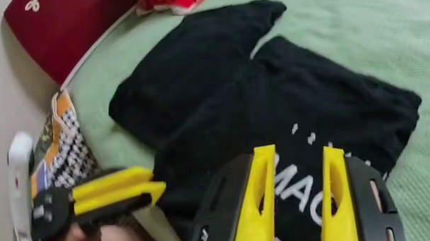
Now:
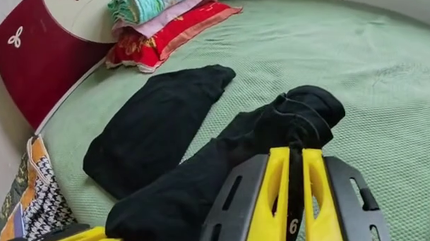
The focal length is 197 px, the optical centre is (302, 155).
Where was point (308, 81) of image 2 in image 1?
[371, 21]
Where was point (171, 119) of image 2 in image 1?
[212, 53]
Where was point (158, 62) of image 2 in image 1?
[194, 3]
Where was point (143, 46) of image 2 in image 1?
out of view
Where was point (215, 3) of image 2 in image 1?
out of view
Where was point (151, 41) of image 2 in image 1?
out of view
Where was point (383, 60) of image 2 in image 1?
out of view
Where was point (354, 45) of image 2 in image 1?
out of view
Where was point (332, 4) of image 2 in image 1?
out of view
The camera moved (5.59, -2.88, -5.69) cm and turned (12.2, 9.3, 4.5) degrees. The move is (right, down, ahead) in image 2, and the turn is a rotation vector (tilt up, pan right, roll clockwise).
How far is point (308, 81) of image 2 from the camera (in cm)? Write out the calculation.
Match in image 1: (371, 21)
Lens distortion: too large to triangulate
Depth by eye ≈ 51.7 cm
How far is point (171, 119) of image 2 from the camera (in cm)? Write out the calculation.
Match in image 1: (212, 53)
Lens distortion: too large to triangulate
Depth by eye ≈ 38.5 cm
